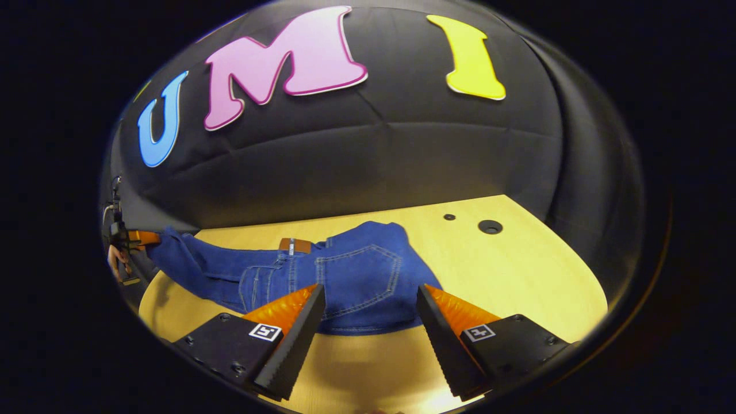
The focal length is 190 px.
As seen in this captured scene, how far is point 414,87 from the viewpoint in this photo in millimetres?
266

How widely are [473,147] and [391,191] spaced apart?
0.756ft

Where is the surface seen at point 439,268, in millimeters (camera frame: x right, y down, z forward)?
(113, 104, 269)

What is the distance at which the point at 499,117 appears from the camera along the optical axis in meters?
0.296

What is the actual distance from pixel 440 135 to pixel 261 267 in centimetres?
44.7

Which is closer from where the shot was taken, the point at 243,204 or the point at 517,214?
the point at 517,214

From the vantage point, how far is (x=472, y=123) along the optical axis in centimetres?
31.2

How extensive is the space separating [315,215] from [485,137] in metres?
0.475

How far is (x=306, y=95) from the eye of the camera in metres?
0.262

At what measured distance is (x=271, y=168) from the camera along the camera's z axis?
35.9 centimetres

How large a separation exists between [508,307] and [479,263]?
10.4 centimetres

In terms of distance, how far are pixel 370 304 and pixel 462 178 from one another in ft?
1.231

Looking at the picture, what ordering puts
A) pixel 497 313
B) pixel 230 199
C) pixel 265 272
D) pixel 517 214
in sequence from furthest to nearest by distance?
1. pixel 230 199
2. pixel 517 214
3. pixel 265 272
4. pixel 497 313

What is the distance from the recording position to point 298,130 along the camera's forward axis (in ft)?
1.015

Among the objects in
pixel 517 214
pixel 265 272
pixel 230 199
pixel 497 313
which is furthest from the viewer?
pixel 230 199

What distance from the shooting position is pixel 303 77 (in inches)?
9.26

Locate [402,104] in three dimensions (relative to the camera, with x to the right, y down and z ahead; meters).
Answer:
(0.063, -0.229, 0.290)

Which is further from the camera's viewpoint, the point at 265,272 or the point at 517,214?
the point at 517,214

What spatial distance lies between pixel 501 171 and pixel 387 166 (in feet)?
1.030

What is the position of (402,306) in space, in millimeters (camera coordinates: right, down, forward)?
(40, 129, 191)

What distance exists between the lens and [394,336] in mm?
177

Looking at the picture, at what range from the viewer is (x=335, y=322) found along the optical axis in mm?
190

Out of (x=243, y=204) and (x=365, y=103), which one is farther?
(x=243, y=204)
